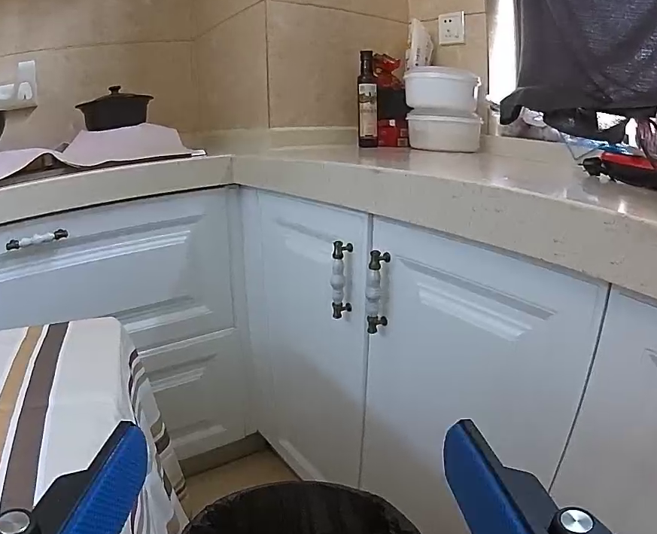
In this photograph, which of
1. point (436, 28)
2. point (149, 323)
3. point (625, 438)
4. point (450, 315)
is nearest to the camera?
point (625, 438)

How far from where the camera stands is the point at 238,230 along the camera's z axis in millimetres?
965

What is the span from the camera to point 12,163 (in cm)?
71.4

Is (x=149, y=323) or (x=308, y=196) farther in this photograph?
(x=149, y=323)

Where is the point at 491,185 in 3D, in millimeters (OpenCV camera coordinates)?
(160, -81, 433)

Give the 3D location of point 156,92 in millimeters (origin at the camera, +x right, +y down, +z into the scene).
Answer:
(-516, -548, 1293)

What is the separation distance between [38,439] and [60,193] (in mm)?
531

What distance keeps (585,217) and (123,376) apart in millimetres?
480

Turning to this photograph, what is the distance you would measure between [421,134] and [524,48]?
1.245 feet

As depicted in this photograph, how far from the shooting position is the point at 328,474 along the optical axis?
34.28 inches

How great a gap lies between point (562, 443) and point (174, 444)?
2.864ft

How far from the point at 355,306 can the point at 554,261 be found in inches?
13.85

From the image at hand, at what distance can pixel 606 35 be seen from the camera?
0.80m

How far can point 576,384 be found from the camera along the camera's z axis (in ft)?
1.36

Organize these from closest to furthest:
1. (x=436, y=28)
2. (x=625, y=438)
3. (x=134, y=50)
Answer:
1. (x=625, y=438)
2. (x=436, y=28)
3. (x=134, y=50)

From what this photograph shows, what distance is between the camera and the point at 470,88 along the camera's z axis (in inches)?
38.03

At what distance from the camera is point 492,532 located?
84mm

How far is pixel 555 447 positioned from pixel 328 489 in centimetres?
27.2

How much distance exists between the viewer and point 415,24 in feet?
3.53

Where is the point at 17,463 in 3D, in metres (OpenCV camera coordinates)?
(-0.249, 0.154, 0.288)

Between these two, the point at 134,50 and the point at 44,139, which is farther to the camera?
the point at 134,50

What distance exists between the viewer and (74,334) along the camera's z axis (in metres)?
0.52

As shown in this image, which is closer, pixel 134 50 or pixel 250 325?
pixel 250 325
